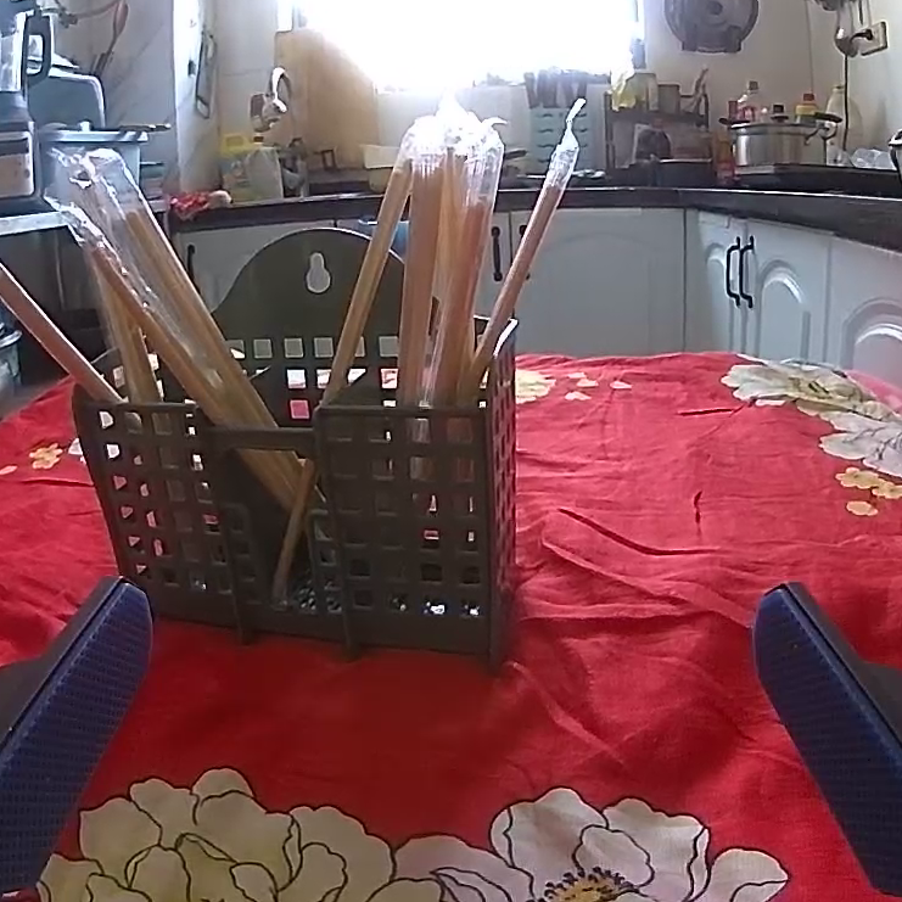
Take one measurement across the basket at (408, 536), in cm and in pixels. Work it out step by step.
True span ≈ 17.4 cm
Edge pixels: (282, 634), (314, 233)
Apparent span = sqrt((314 - 282)^2 + (634 - 233)^2) = 402 px
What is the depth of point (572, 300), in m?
1.738
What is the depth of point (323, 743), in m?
0.232
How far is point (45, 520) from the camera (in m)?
0.403
